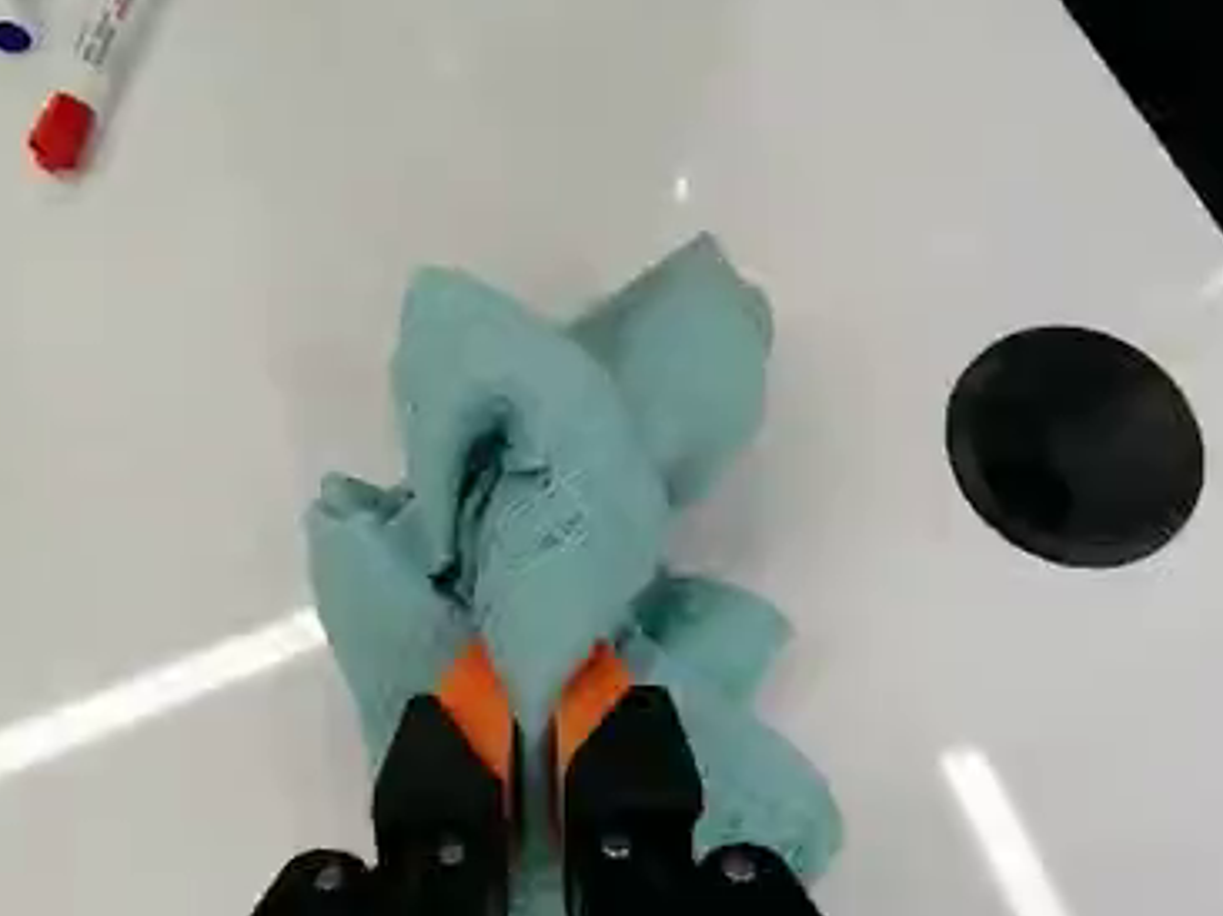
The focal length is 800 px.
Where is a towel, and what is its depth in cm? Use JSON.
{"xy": [573, 476], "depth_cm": 15.2}
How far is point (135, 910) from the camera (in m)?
0.26
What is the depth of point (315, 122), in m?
0.33
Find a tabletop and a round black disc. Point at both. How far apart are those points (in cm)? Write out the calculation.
Tabletop: at (78, 503), depth ≈ 29.5 cm
Round black disc: at (1074, 449), depth ≈ 28.3 cm
Offset in the image plane ≈ 36.2 cm
Depth offset = 29.5 - 28.3 = 1.2 cm
Total distance = √(offset in the image plane² + depth offset²) = √(36.2² + 1.2²) = 36.2 cm
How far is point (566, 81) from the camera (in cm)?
32.5
